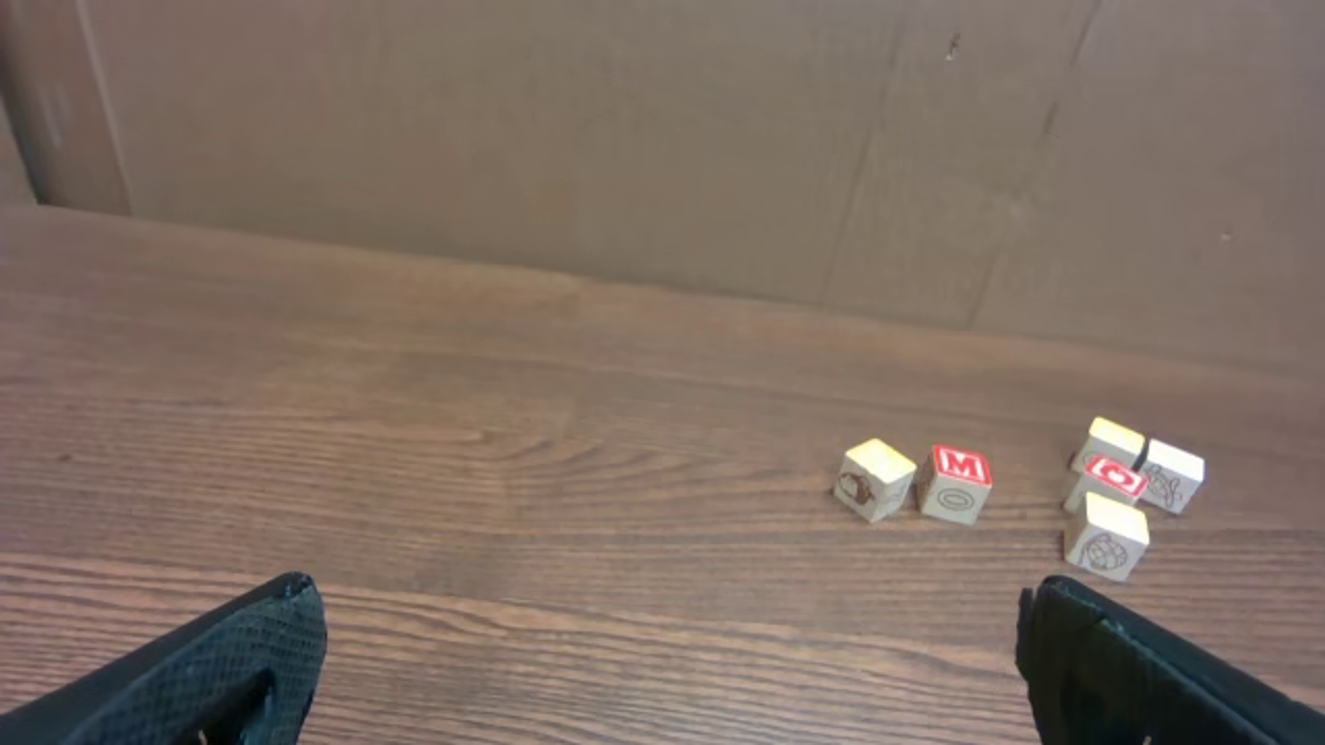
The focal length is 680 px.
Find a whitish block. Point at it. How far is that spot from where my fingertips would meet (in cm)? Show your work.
Where the fingertips would meet: at (658, 611), depth ≈ 9.5 cm
Whitish block: at (1106, 537), depth ≈ 35.1 cm
Forward = object depth - fingertip depth = 35.1 - 9.5 = 25.6 cm
Right of the fingertips ≈ 23.3 cm
Down from the fingertips ≈ 5.2 cm
Total distance = √(forward² + right² + down²) = √(25.6² + 23.3² + 5.2²) = 35.0 cm
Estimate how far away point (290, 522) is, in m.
0.315
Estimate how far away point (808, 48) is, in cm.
52.7
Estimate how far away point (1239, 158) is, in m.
0.561
